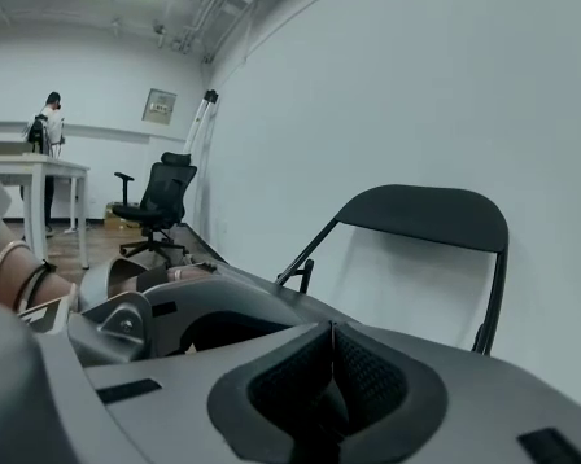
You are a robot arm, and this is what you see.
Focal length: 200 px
- Which of point (288, 180) and point (214, 100) is at the greater distance from the camera? Tell me briefly.
- Looks like point (214, 100).
- Point to a black office chair, then give the depth in feet. Answer "not visible" if you can't see it.
- (160, 202), 6.5 ft
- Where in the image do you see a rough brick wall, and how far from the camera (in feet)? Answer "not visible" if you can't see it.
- not visible
- How far away from the viewer does point (376, 60) sit (feet)? Tell me briefly.
- About 2.0 ft from the camera.
